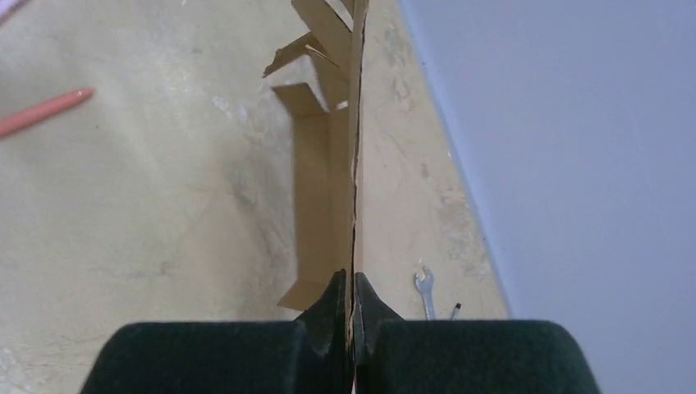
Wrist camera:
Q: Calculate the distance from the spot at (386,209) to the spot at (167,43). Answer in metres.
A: 0.324
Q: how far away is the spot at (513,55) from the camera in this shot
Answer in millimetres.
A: 501
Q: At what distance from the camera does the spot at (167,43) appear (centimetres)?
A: 36.3
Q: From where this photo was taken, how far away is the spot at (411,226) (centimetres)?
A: 52.0
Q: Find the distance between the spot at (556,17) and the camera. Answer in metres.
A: 0.446
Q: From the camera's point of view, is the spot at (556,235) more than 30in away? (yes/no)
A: no
